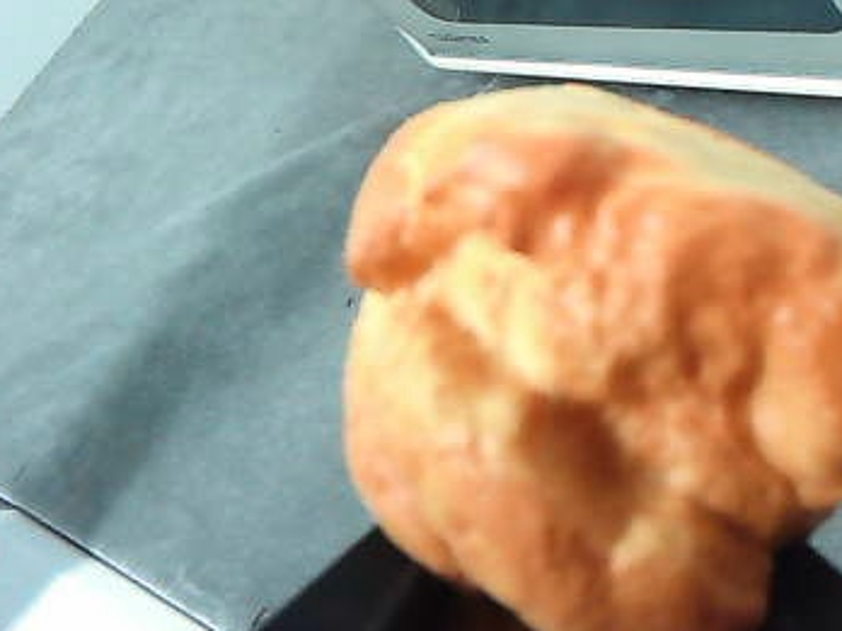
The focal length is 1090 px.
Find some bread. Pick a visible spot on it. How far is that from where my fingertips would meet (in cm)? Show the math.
Where the fingertips would meet: pixel (582, 507), depth ~ 12.3 cm
Bread: pixel (625, 371), depth ~ 8.2 cm
Ahead = object depth - fingertip depth = 8.2 - 12.3 = -4.1 cm
Right of the fingertips ~ 0.3 cm
Down from the fingertips ~ -2.0 cm
Distance = sqrt(ahead**2 + right**2 + down**2) = sqrt((-4.1)**2 + 0.3**2 + (-2.0)**2) = 4.6 cm
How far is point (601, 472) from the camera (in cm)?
8.3
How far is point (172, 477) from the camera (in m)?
0.537
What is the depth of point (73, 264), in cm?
69.8
